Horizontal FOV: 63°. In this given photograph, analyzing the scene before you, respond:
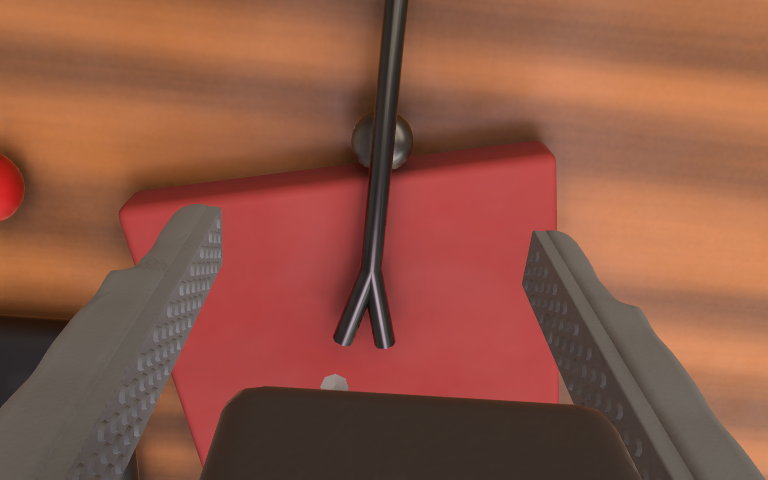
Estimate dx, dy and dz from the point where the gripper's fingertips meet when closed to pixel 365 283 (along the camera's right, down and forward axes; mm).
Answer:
(-5, 14, 56)

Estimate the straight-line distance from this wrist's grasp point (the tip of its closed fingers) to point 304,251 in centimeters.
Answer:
7.2

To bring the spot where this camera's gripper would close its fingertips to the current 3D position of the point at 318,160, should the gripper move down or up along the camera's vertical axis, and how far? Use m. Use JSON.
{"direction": "up", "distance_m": 0.032}

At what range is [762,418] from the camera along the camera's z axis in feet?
0.986

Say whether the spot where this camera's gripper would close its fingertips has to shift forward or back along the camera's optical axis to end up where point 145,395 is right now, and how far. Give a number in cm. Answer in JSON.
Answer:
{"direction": "back", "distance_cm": 5.9}

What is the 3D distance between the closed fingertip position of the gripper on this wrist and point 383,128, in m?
0.058

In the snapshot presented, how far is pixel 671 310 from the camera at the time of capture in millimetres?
274

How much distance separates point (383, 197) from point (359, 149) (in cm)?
1.9

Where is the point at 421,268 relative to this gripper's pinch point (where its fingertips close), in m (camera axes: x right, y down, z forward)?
(0.016, 0.009, 0.070)

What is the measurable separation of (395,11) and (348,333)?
4.44 inches

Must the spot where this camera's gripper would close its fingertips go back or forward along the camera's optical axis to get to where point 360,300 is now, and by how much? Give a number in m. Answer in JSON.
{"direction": "forward", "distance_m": 0.059}

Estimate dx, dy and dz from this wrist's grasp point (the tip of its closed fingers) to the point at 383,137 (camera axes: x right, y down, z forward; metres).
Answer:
(0.002, -0.036, 0.043)

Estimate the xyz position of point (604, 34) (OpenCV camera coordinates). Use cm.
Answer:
(7.8, -7.3, 22.4)

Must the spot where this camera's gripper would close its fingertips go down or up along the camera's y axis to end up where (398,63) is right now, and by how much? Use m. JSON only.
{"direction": "up", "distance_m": 0.059}

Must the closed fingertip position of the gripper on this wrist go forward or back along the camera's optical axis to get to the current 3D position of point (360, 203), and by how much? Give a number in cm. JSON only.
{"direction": "forward", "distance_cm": 5.8}

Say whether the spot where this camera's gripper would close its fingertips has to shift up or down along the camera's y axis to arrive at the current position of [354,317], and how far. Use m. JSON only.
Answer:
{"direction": "down", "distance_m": 0.026}

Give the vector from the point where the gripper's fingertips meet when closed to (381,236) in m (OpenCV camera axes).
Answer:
(0.001, -0.003, 0.052)

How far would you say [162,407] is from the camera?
0.293 metres

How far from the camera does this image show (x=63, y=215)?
9.89 inches
